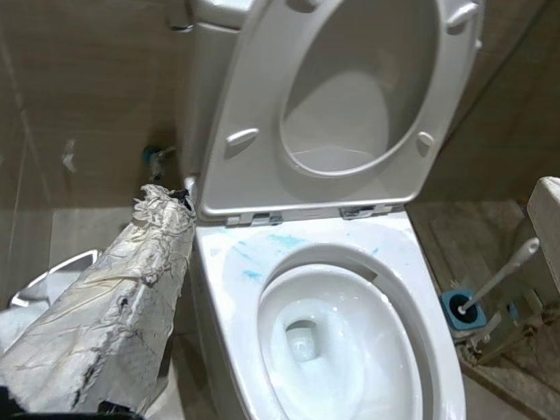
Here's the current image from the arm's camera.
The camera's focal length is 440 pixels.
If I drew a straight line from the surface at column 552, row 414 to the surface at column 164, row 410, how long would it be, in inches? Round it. Estimated: 39 inches.
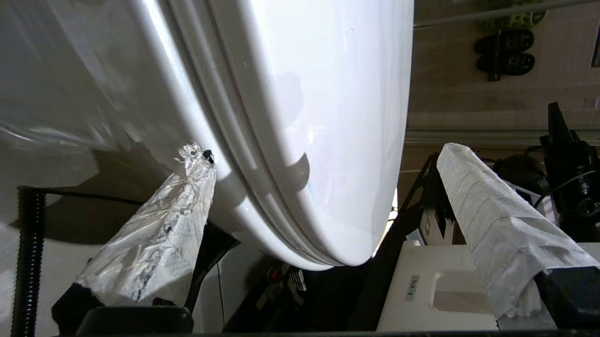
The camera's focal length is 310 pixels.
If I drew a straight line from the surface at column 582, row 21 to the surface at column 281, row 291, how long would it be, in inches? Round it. Estimated: 64 inches.
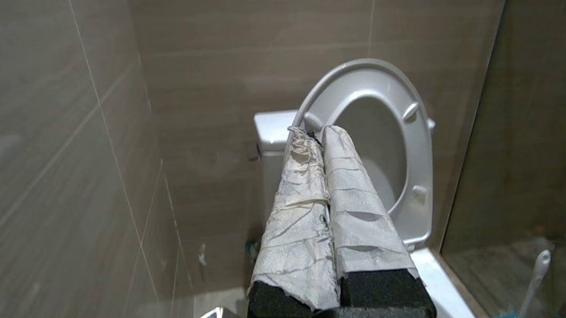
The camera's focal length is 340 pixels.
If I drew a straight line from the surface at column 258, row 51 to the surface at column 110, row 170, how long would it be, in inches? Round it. Estimated: 20 inches.
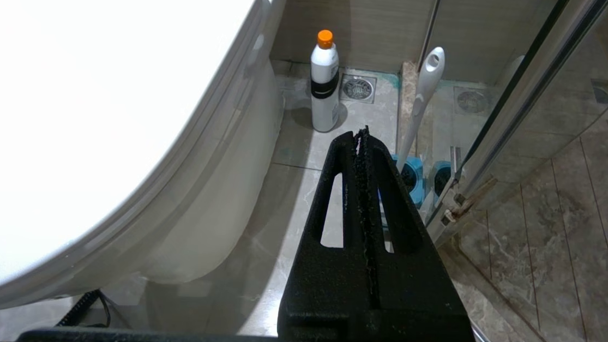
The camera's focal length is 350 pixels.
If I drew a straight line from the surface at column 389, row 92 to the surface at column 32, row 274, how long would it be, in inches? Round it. Estimated: 34 inches.
